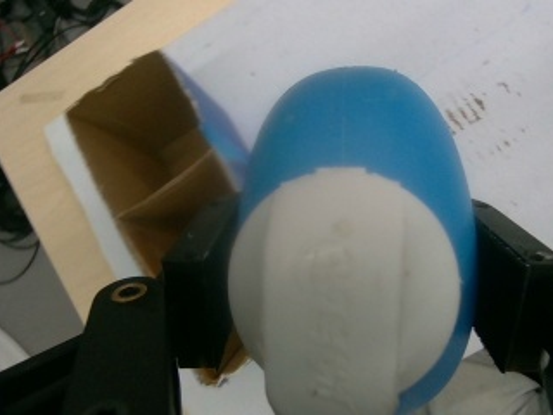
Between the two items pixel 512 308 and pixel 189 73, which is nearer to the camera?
pixel 512 308

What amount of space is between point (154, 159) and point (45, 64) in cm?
24.5

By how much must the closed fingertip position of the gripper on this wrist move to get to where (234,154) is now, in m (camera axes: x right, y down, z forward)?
(-0.057, -0.056, 0.234)

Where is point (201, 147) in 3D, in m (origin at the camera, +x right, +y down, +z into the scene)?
(-0.089, -0.072, 0.462)

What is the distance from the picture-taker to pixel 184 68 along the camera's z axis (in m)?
0.476

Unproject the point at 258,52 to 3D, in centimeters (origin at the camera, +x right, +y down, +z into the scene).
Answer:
(-2.1, -18.8, 45.8)

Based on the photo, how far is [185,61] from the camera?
476 millimetres

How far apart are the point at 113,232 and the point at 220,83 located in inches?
9.15

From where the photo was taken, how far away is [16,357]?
1287mm

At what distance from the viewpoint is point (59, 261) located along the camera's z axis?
0.530m

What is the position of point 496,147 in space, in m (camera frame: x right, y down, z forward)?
(0.248, -0.067, 0.401)

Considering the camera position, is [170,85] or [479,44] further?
[479,44]

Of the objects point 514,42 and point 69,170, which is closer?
point 514,42

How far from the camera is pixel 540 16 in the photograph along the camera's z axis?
396mm

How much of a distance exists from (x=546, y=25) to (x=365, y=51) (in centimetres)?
20.3

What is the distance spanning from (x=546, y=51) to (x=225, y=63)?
371mm

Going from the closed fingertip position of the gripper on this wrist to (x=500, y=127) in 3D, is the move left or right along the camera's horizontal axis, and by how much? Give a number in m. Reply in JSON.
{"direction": "right", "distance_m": 0.233}

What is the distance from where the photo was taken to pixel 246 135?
18.03 inches

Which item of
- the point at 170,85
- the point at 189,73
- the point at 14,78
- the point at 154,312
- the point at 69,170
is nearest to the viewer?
the point at 154,312

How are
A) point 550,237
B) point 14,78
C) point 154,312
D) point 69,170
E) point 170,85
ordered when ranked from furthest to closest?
point 14,78, point 69,170, point 550,237, point 170,85, point 154,312

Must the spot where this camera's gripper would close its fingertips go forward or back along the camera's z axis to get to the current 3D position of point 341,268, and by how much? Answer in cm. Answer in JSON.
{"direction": "back", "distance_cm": 5.7}

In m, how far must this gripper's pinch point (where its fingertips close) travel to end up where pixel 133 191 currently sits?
0.289

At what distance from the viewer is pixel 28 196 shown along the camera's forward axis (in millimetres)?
540

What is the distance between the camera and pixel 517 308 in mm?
71

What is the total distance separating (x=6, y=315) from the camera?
1.331 metres

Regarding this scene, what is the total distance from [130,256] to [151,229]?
0.569ft

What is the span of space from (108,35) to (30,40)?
3.443 ft
